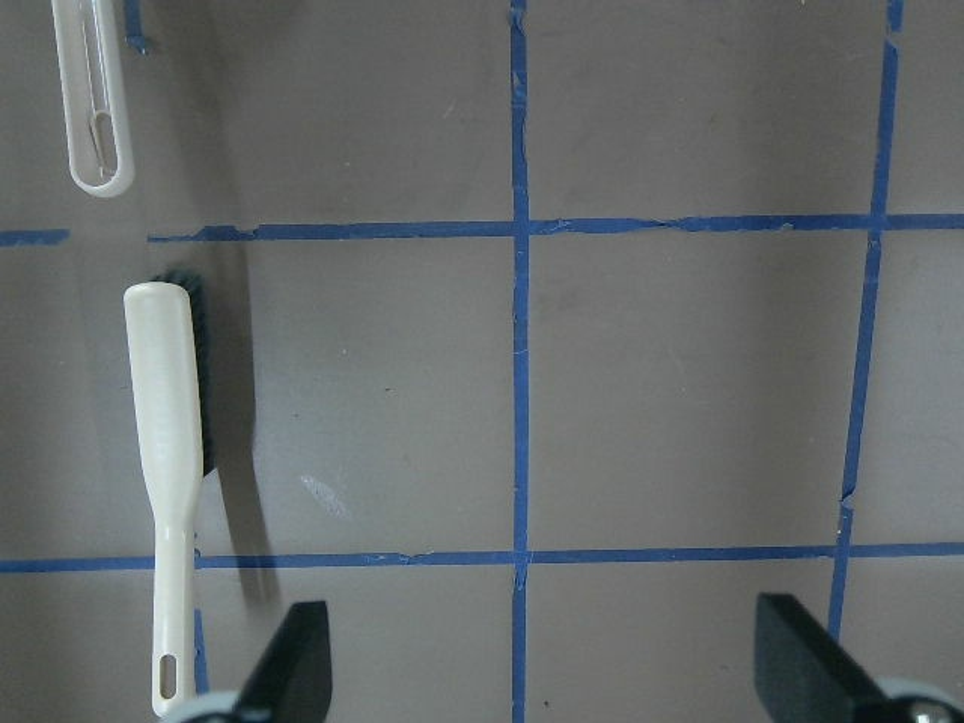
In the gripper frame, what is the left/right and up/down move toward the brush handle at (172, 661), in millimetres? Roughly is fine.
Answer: 213 mm left, then 161 mm down
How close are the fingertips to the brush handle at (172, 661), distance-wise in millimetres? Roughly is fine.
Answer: About 376 mm
